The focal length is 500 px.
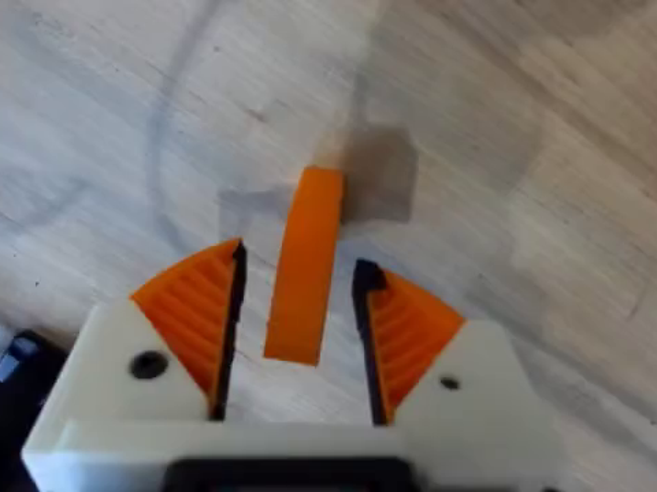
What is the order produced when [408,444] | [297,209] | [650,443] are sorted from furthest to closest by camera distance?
[650,443], [297,209], [408,444]

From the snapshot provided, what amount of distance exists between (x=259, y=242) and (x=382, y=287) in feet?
0.298

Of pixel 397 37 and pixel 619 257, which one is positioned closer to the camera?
pixel 397 37

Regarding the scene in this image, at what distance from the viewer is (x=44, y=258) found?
26.8cm

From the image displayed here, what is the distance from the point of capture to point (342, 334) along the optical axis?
0.906 feet

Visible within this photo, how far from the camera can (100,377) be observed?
0.131 metres

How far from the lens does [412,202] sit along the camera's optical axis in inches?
9.25

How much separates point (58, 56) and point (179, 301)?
13.4 cm

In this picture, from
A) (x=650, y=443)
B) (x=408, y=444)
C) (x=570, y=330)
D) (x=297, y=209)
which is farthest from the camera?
(x=650, y=443)

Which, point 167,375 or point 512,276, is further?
point 512,276

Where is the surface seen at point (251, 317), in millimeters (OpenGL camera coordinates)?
(-43, -40, -275)

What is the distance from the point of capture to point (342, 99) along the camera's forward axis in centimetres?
21.4

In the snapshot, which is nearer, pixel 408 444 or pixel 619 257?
pixel 408 444

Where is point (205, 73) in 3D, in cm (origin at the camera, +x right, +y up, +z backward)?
(-5.3, 7.5, -21.2)

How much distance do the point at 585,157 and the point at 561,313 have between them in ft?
0.268

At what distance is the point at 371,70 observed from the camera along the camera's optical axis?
0.207 metres

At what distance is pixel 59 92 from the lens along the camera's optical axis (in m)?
0.221

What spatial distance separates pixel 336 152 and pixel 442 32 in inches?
2.55

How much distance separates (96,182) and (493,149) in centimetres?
18.8

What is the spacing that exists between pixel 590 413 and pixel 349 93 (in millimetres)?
221

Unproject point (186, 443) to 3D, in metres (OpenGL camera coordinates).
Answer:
(-0.032, -0.045, -0.112)

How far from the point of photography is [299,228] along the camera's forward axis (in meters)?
0.188

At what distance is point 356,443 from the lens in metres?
0.116
